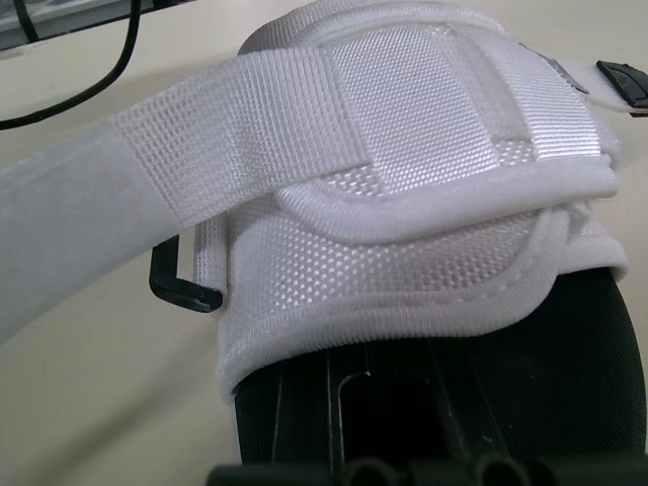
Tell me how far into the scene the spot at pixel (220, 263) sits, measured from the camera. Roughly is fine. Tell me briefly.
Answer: Roughly 8 centimetres from the viewpoint.
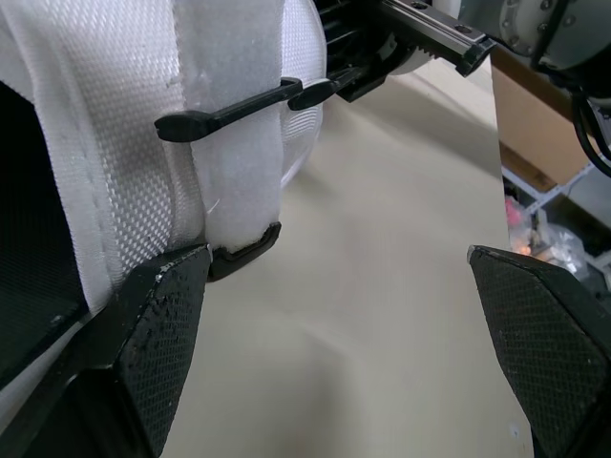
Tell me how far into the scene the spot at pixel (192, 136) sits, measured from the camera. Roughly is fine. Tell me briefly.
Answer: Roughly 7 centimetres from the viewpoint.
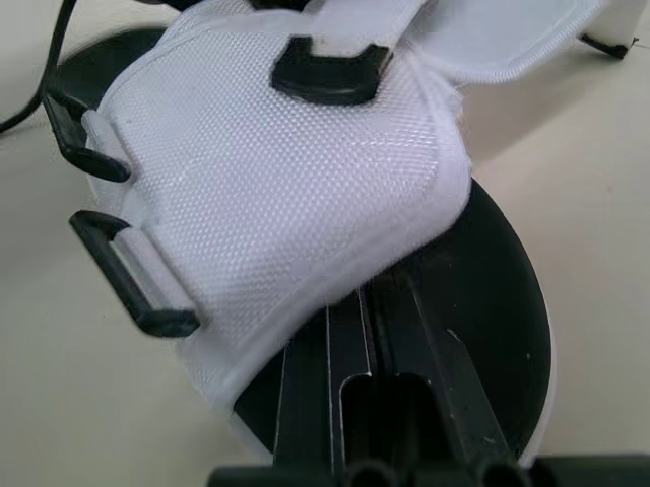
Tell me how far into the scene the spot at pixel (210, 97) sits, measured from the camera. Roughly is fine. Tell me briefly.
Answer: Roughly 9 centimetres from the viewpoint.
